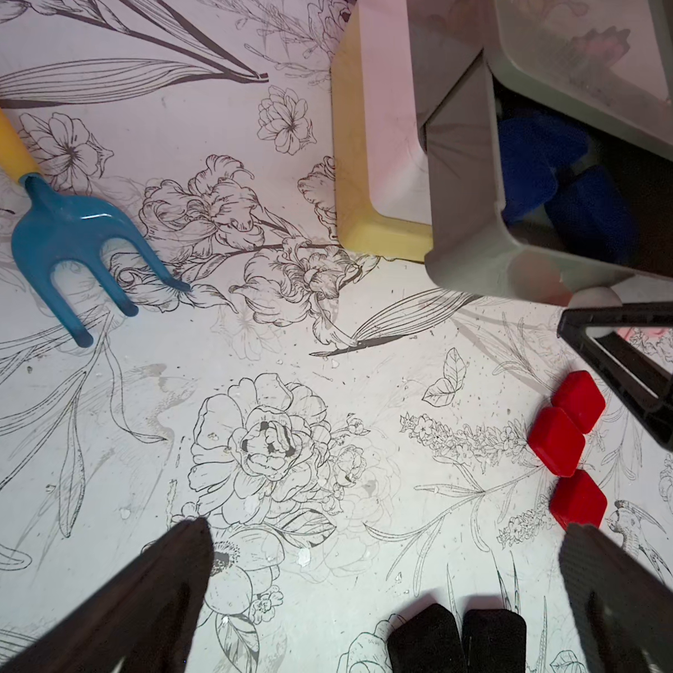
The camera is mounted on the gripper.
**Question:** how far forward must the claw go to be level with the blue garden fork
**Answer:** 19.8 centimetres

**Question:** Figure out whether the blue garden fork lies left or right of the hand.
**Answer:** Left

